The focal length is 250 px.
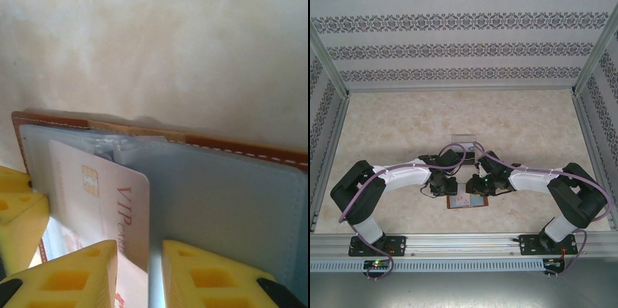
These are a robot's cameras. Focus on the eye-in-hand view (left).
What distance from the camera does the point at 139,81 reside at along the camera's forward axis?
0.082 m

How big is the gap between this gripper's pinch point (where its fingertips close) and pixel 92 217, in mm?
27

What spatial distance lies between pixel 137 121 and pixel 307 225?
0.058 m

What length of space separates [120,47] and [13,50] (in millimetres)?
66

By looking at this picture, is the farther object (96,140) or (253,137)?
(96,140)

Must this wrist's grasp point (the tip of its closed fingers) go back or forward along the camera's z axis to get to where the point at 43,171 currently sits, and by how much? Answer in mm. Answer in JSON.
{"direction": "forward", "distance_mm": 28}

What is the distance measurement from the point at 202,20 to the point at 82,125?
0.061 m

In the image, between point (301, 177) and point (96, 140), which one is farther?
point (96, 140)

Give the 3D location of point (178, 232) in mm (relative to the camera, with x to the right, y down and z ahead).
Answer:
(8, 27, 87)

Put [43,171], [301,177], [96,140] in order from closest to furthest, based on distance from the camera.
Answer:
[301,177], [96,140], [43,171]

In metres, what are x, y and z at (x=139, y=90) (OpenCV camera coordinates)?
(-0.005, -0.021, 0.083)

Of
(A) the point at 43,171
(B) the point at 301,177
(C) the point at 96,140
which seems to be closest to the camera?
(B) the point at 301,177

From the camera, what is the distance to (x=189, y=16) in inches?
2.62

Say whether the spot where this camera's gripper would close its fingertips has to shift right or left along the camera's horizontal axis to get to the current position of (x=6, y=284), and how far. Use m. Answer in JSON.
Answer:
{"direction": "left", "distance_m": 0.031}

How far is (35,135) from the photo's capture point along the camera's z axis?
4.58 inches

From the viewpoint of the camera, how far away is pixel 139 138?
3.40 inches

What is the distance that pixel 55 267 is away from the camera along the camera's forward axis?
0.068 m

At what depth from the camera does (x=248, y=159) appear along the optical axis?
69 millimetres

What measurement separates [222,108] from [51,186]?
0.090 m

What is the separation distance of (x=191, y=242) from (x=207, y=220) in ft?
0.037

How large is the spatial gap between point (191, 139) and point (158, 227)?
0.035 metres

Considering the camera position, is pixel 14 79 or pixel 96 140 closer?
pixel 96 140

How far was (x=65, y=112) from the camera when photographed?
0.108 metres

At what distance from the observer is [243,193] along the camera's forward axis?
0.232 ft

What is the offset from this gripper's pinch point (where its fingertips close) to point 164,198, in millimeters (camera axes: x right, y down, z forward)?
(9, -21, -7)

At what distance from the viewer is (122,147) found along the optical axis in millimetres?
88

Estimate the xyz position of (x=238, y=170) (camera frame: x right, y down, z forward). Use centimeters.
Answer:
(2.3, 0.5, 7.0)
